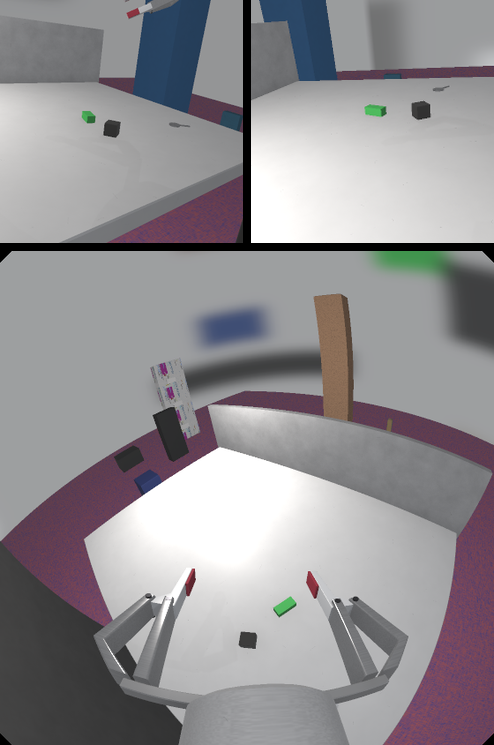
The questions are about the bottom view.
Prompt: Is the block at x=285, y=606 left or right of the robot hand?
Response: right

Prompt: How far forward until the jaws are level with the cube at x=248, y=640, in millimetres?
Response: 106 mm

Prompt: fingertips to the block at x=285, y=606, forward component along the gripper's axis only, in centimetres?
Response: 16.0 cm

